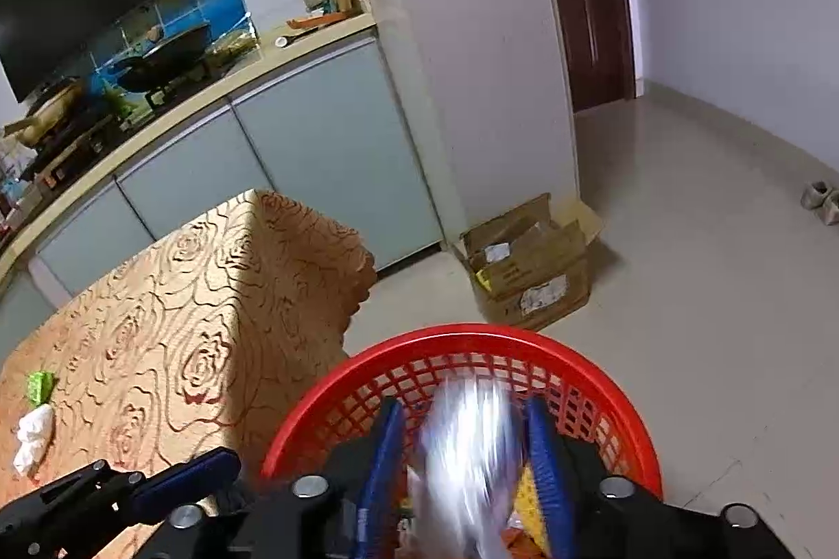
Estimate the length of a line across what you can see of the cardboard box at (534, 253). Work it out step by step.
Real span ≈ 29.1 cm
Endpoints: (513, 209), (564, 315)
Span in the image = √((564 - 513)² + (315 - 209)²) = 118 px
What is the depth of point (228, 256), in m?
0.36
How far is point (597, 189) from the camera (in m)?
1.41
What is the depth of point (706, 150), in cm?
145.2
